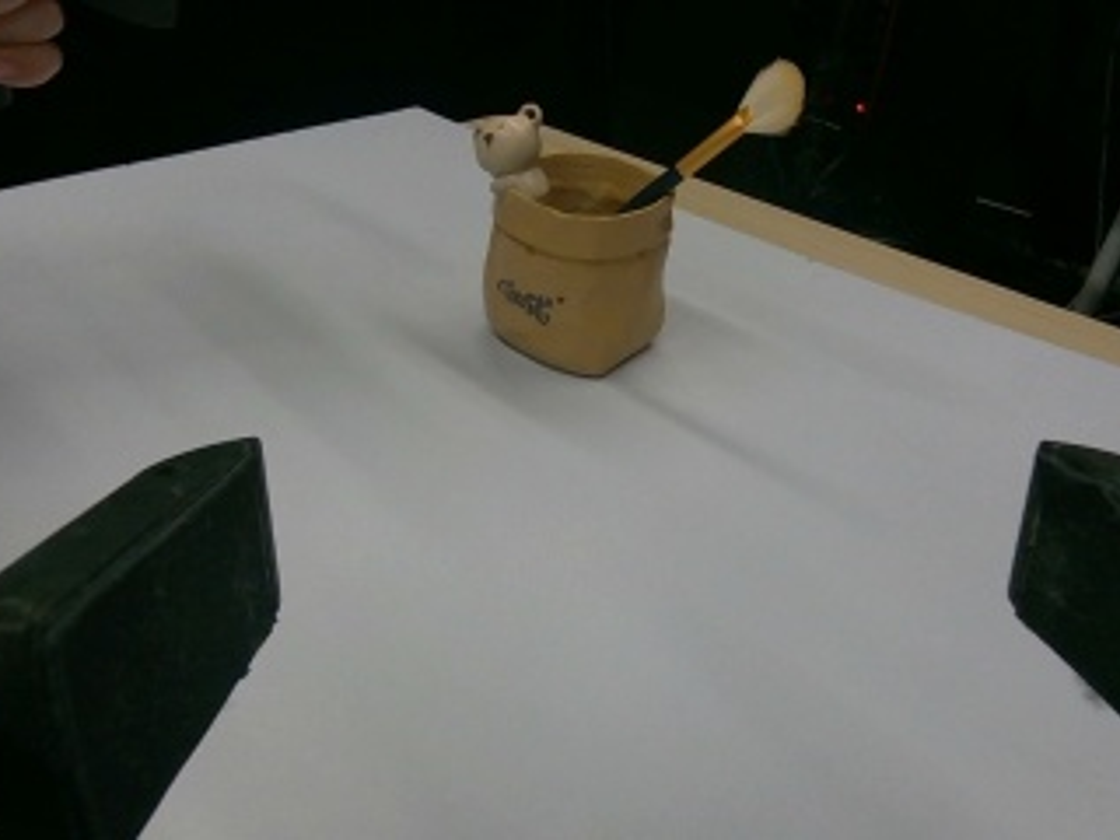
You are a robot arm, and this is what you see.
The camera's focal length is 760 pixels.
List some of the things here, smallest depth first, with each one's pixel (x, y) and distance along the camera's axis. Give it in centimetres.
makeup brush: [775, 99]; 27.8 cm
tan bear pen holder: [572, 281]; 30.9 cm

